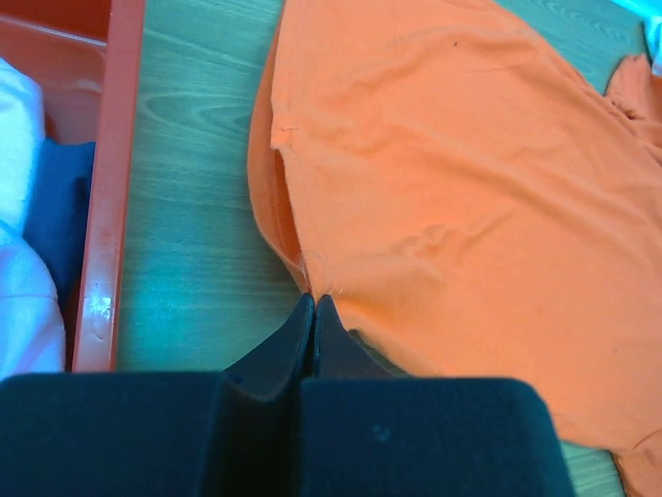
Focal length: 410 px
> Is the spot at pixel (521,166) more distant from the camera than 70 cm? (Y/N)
N.
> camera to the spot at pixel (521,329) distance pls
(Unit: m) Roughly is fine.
Approx. 0.33 m.
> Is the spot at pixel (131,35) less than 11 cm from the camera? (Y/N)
N.
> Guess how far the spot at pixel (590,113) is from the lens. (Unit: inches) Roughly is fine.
Approx. 17 in.
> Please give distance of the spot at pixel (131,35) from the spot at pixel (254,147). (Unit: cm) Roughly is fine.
Approx. 8 cm.
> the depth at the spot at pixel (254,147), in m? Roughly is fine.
Approx. 0.25 m.
